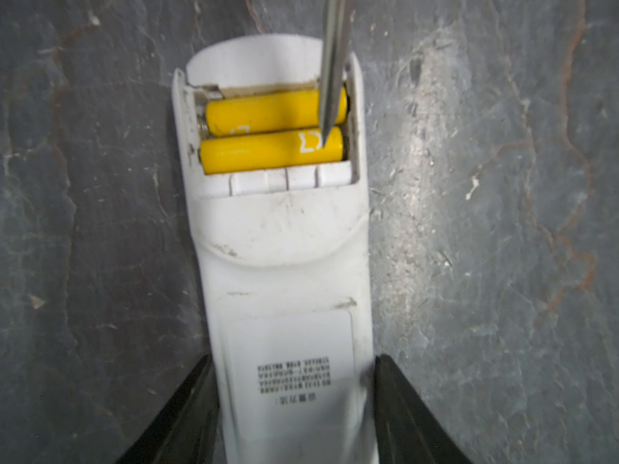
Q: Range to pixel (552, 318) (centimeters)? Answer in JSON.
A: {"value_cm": 11.0}
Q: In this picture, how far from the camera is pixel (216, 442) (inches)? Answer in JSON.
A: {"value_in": 4.2}
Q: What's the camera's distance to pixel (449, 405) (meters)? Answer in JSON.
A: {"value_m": 0.112}
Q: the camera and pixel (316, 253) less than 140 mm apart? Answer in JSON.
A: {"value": true}
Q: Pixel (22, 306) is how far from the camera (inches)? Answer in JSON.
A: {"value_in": 3.7}
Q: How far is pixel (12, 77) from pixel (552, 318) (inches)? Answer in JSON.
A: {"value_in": 8.6}
